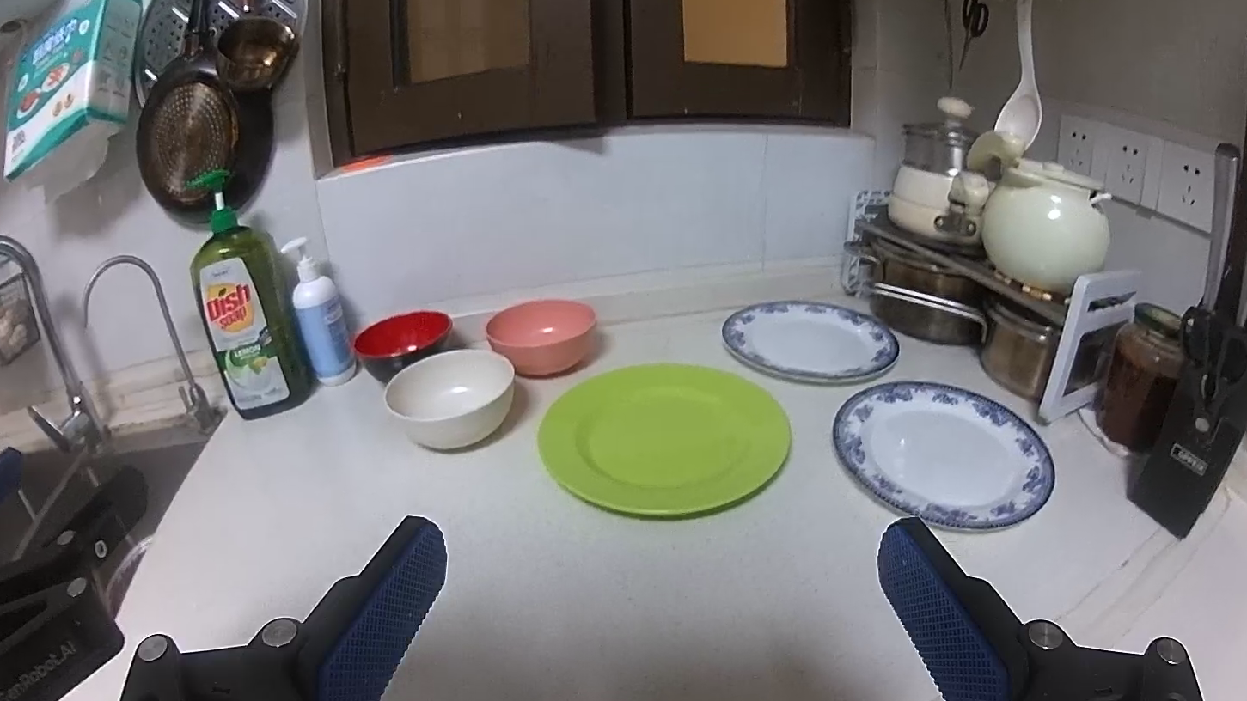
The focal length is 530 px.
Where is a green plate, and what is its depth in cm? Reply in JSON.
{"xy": [663, 439], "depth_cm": 44.0}
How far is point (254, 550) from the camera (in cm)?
30.9
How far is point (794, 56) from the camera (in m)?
0.630
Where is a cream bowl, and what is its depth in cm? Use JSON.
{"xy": [449, 398], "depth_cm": 48.2}
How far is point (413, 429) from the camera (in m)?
0.404
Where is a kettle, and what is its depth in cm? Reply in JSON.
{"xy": [1048, 227], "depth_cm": 38.0}
